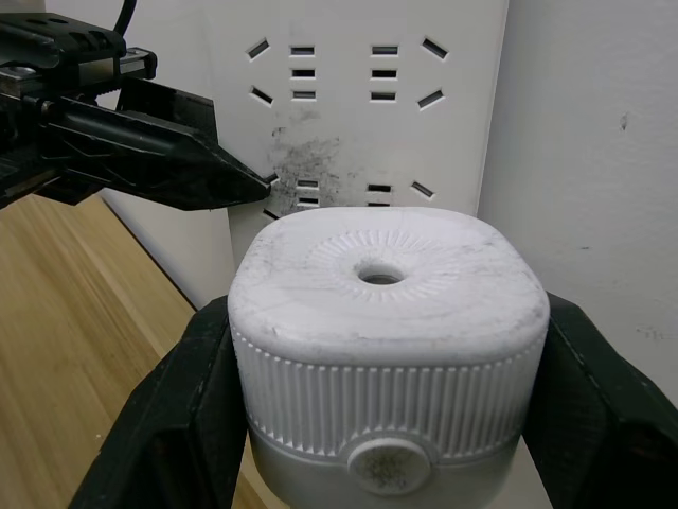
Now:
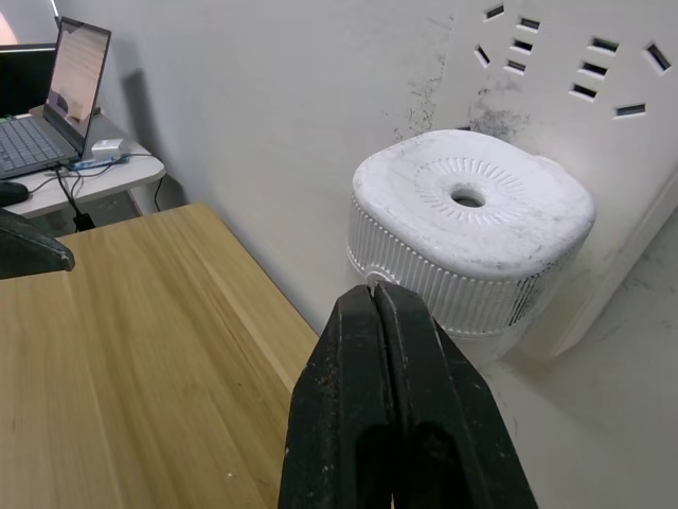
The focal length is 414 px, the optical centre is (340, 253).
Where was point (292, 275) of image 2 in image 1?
[167, 251]
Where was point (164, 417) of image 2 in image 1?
[33, 391]
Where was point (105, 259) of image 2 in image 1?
out of view
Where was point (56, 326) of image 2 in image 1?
out of view
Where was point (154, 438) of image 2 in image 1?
[20, 411]
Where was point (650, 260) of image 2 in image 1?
hidden
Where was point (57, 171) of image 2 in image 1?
out of view
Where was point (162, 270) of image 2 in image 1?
[34, 251]
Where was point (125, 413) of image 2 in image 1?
out of view
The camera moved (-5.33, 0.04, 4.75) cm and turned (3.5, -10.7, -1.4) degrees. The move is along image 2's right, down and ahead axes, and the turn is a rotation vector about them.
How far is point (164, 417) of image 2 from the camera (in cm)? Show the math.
Match in image 1: (33, 391)
Lens distortion: too large to triangulate
Estimated depth ≈ 32.7 cm
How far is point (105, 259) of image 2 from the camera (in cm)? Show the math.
Match in image 1: out of view, so can't triangulate
Estimated depth ≈ 48.5 cm
